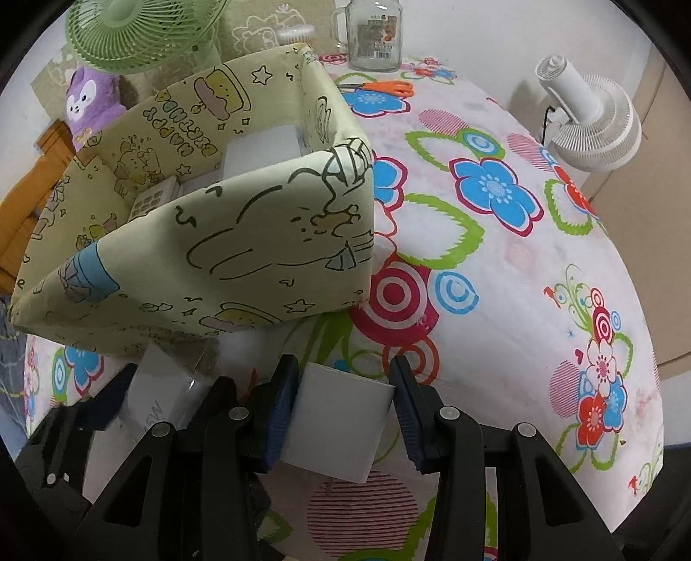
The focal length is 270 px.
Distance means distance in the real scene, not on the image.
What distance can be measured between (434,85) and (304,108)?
25.8 cm

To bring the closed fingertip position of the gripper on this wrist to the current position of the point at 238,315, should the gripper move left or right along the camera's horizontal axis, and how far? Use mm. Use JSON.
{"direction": "left", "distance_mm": 49}

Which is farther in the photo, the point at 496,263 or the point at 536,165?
the point at 536,165

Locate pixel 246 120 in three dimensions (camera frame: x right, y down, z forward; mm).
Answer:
(-71, -128, 153)

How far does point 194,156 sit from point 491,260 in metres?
0.230

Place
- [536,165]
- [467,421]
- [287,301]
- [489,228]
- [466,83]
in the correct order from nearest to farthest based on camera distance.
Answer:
[467,421], [287,301], [489,228], [536,165], [466,83]

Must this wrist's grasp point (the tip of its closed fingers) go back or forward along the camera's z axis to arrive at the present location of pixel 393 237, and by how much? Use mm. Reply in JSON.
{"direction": "forward", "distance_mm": 31}

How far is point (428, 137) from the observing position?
0.201 m

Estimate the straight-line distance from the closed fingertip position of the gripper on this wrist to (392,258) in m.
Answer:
0.069

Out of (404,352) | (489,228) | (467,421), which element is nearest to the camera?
(467,421)

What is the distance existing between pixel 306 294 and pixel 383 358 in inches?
2.09

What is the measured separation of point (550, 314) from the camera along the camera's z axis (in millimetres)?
133

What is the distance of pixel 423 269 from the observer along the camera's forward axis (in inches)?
5.92

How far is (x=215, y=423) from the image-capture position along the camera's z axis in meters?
0.069

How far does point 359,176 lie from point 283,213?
0.070 feet

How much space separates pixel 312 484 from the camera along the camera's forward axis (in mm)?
110

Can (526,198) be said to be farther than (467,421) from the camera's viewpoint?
Yes

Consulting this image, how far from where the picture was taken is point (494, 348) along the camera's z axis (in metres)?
0.129

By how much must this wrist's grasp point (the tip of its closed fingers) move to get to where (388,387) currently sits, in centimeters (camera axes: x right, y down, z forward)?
(1.7, 0.1, -2.6)

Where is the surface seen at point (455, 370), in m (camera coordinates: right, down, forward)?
(0.059, 0.040, 0.127)

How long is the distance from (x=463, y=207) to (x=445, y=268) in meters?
0.054

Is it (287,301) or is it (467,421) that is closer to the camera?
(467,421)

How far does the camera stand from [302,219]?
2.68 inches

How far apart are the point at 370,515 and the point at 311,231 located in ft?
0.445

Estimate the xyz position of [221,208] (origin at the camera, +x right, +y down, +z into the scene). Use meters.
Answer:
(-0.029, -0.021, 0.056)

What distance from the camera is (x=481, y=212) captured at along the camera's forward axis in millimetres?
164

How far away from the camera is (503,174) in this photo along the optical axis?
18.0cm
